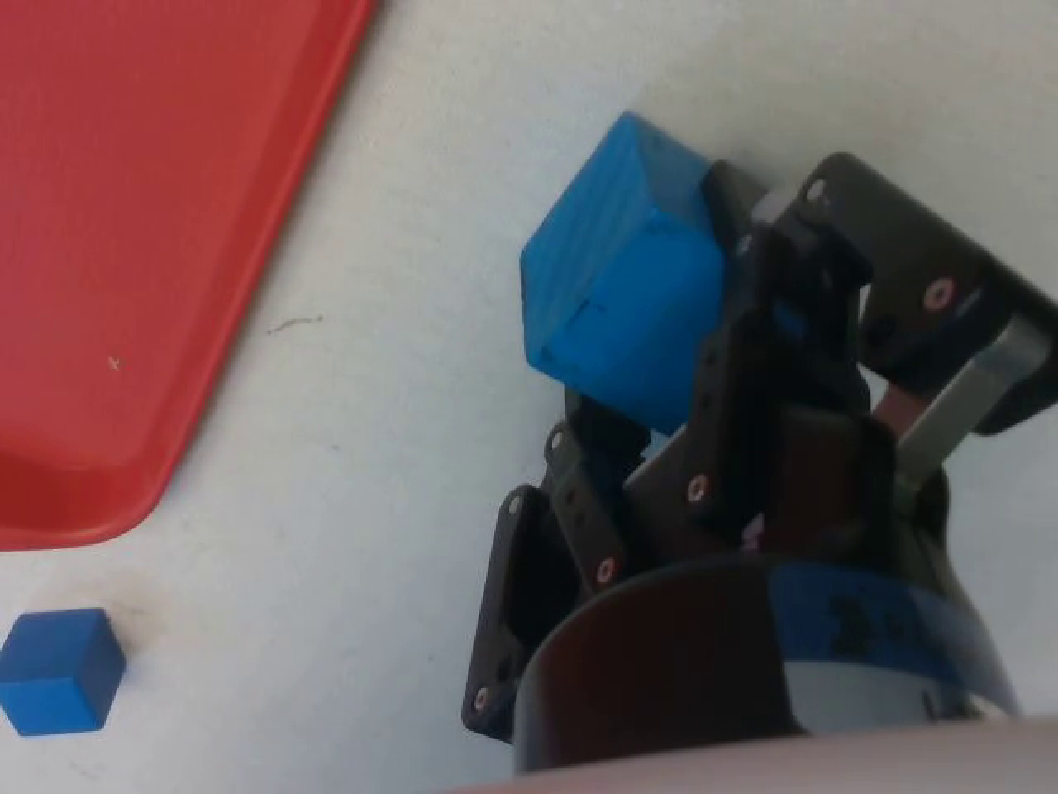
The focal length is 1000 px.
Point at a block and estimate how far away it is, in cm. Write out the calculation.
Pixel: (60, 657)
Opposite edges: (62, 611), (62, 733)
Span in pixels = 733 - 611 = 122 px
Physical span ~ 3.9 cm
Depth = focal length * physical span / span in pixels = 1000 * 3.9 / 122 = 32.0 cm
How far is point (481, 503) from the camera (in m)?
0.318
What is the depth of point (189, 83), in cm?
22.9
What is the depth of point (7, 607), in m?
0.332
